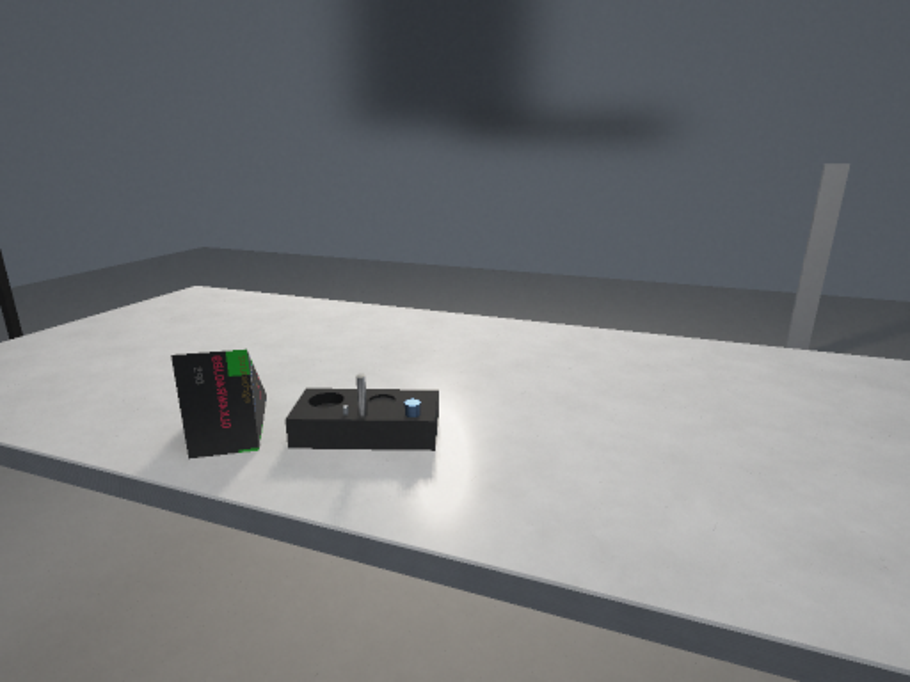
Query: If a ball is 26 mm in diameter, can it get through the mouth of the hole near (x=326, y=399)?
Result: yes
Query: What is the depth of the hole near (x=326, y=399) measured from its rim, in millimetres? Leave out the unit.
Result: 13
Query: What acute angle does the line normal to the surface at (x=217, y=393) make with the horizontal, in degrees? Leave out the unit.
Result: 0
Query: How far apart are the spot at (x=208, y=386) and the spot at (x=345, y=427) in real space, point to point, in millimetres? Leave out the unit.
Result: 133
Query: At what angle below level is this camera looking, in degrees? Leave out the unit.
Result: 19
